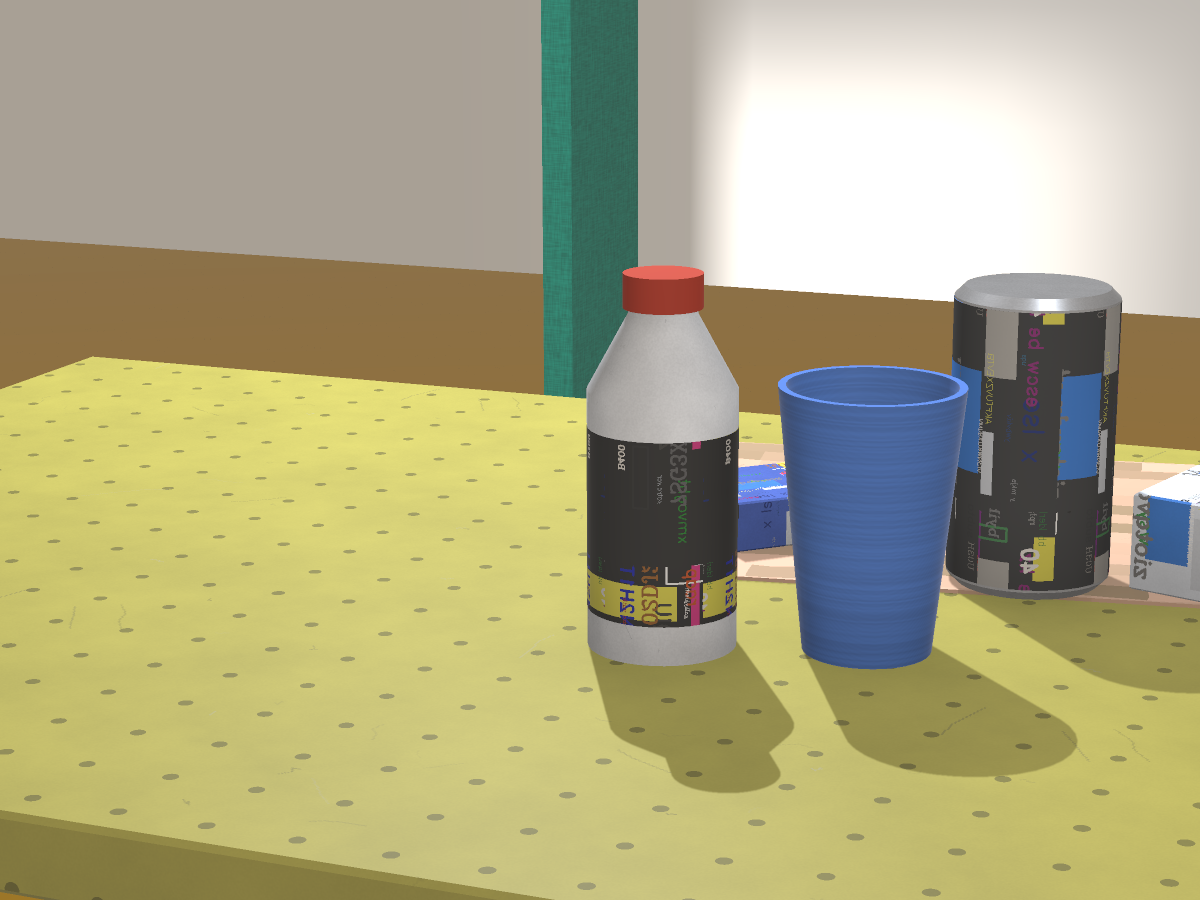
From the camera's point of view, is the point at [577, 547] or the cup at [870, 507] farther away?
the point at [577, 547]
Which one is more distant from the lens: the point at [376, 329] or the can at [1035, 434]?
the point at [376, 329]
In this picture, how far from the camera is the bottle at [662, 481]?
about 912 millimetres
